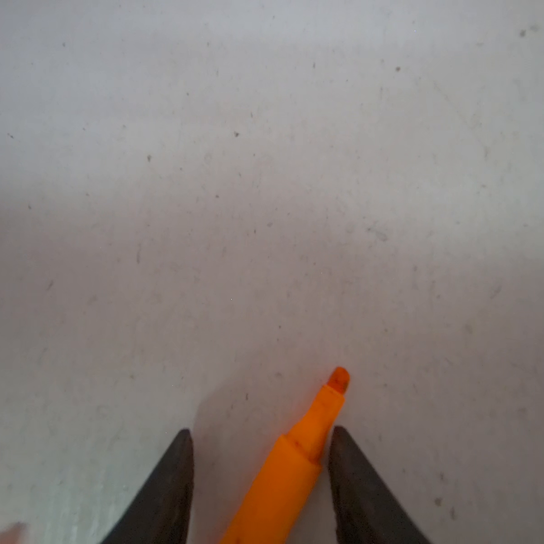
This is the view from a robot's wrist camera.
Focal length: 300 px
What lateral offset separates the orange pen at x=291, y=475 from the gripper's fingertips? (in centimetres) Maybe 0.9 cm to the right.
In this picture, how far from the camera is the orange pen at x=291, y=475? (in centimetres) About 8.9 cm.
How far do you have to raise or lower the gripper, in its own frame, to point straight at the orange pen at x=291, y=475? (in centimetres) Jog 0.2 cm down.
